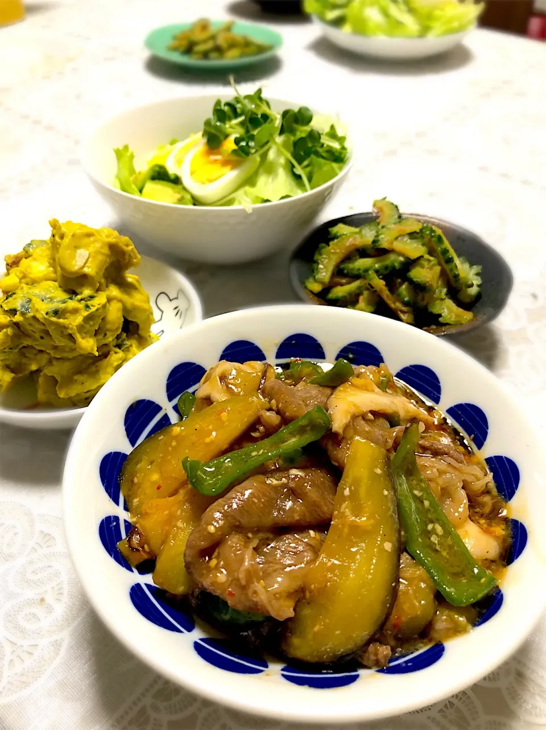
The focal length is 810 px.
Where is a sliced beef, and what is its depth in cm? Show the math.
Position in the image: (257, 541)
Edges: (214, 593), (322, 469)
Size in pixels = √((322 - 214)² + (593 - 469)²) = 164 px
Real size ≈ 6.0 cm
Depth = focal length × real size / size in pixels = 810 × 6.0 / 164 = 29.6 cm
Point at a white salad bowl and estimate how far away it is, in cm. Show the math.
Position in the image: (195, 221)
Edges: (90, 137), (296, 240)
Size in pixels = √((296 - 90)² + (240 - 137)²) = 230 px
Real size ≈ 12.6 cm
Depth = focal length × real size / size in pixels = 810 × 12.6 / 230 = 44.4 cm
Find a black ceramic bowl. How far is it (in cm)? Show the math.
Position in the image: (460, 245)
Edges: (294, 252), (511, 280)
Size in pixels = √((511 - 294)² + (280 - 252)²) = 219 px
Real size ≈ 11.7 cm
Depth = focal length × real size / size in pixels = 810 × 11.7 / 219 = 43.3 cm
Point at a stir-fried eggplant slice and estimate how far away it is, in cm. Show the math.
Position in the image: (350, 565)
Edges: (324, 662), (383, 451)
Size in pixels = √((383 - 324)² + (662 - 451)²) = 219 px
Real size ≈ 7.8 cm
Depth = focal length × real size / size in pixels = 810 × 7.8 / 219 = 28.8 cm
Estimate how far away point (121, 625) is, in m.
0.269
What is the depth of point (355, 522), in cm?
29.2
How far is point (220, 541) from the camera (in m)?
0.290
